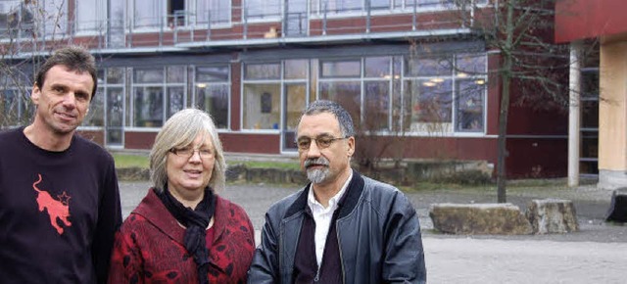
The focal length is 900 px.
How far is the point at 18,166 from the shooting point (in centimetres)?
370

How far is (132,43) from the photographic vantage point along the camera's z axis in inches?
1357

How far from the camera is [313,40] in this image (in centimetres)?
2867

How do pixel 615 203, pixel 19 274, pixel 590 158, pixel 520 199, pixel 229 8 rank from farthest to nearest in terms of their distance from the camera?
pixel 229 8 > pixel 590 158 > pixel 520 199 > pixel 615 203 > pixel 19 274

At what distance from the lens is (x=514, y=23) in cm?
1906

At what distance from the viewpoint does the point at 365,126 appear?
22.8 metres

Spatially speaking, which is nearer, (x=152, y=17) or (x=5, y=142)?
(x=5, y=142)

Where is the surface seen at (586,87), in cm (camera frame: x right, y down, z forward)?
(787, -157, 2611)

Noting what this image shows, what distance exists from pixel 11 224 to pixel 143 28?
1236 inches

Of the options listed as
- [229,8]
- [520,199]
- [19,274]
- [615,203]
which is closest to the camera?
[19,274]

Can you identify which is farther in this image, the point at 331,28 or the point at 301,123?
the point at 331,28

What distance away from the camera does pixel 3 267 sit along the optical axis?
11.9 feet

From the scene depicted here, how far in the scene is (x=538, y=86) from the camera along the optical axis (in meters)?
25.9

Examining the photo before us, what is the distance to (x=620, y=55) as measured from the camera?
77.0 ft

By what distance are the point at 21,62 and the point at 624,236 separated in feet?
29.5

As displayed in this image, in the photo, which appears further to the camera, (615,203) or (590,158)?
(590,158)

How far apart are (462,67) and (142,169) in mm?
9782

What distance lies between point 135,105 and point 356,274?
32100 millimetres

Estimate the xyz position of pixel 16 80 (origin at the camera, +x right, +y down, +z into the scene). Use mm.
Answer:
(-2971, -612, 9039)

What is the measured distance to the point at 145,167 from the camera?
23656 millimetres

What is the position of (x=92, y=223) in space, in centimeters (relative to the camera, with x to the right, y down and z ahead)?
(-94, 35, 386)

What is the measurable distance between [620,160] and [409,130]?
18.0 feet

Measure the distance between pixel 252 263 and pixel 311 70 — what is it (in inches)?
1055
